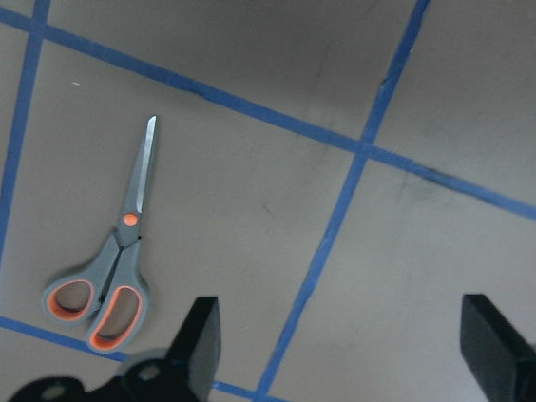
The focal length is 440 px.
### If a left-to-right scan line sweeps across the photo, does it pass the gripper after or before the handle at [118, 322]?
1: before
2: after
2

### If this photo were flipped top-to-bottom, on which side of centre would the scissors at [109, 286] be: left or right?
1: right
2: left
2

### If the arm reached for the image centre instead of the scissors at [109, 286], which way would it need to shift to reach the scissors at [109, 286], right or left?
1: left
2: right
1

